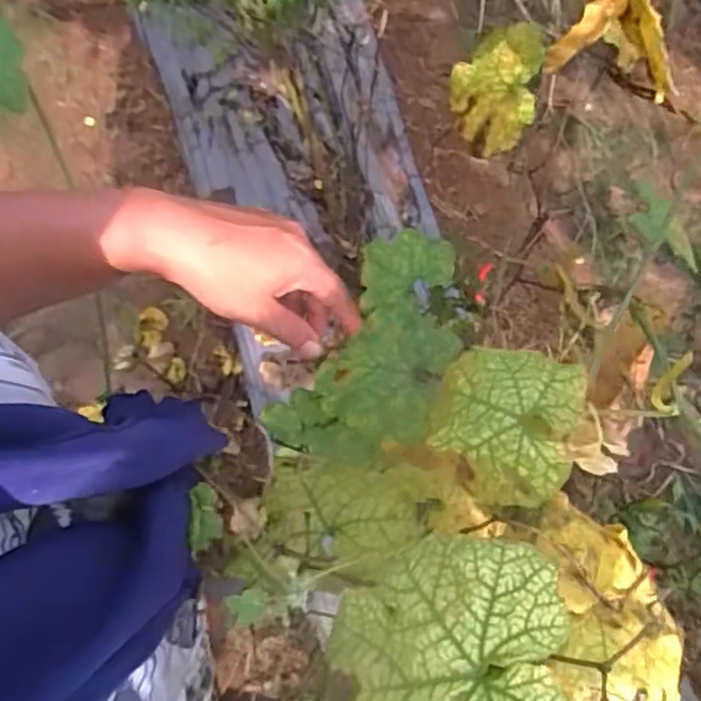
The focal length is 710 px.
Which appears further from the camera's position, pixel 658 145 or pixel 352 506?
pixel 658 145

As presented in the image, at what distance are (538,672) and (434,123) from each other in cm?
171.5

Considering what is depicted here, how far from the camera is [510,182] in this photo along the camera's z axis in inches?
65.67

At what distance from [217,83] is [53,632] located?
1603 mm

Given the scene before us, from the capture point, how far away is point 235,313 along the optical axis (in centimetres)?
45.0

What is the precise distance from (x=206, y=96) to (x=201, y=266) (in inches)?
53.93

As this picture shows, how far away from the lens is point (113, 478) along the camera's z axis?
12.07 inches

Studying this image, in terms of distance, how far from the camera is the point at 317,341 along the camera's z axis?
0.485 metres

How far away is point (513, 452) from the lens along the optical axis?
1.159 ft

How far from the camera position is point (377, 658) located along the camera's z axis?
1.022ft

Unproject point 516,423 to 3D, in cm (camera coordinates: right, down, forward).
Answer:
(8.7, 3.8, 35.8)

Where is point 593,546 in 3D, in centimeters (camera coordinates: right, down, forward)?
(15.2, 12.3, 41.8)

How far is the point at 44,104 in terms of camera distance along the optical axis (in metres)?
1.839

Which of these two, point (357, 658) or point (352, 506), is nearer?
point (357, 658)

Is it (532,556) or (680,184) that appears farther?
(680,184)

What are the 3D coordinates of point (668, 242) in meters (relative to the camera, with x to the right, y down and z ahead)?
(0.771, -0.255, 1.690)

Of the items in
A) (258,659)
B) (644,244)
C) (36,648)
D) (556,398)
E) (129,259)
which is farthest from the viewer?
(644,244)

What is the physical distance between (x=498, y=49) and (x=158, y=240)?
1.161ft

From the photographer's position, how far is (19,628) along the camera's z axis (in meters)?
0.220

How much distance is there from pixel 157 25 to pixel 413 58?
0.591m

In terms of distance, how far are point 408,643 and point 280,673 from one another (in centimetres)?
103.7

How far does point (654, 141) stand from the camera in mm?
1785

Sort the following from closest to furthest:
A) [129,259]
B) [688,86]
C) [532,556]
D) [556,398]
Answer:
[532,556] → [556,398] → [129,259] → [688,86]
